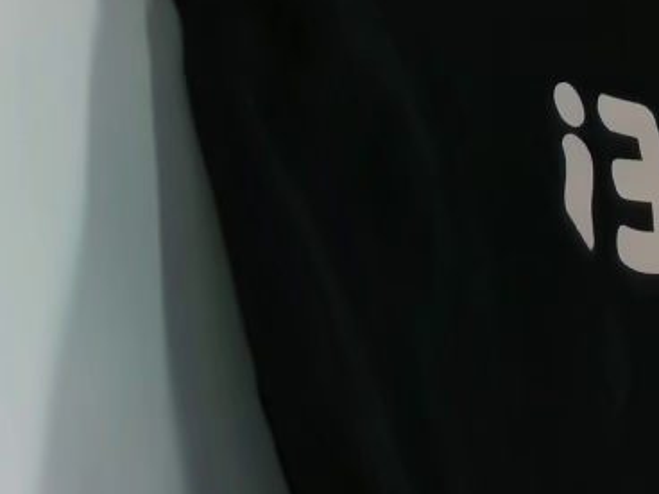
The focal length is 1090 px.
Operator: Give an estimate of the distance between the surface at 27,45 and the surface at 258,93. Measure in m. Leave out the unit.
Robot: 0.047
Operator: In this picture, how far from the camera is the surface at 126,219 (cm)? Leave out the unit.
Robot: 20.5
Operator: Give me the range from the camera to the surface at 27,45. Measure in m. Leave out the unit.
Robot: 0.200
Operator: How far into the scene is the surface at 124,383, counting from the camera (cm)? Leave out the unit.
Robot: 19.6
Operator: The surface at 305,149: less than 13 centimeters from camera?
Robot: No.
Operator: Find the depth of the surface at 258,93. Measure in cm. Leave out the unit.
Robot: 22.0
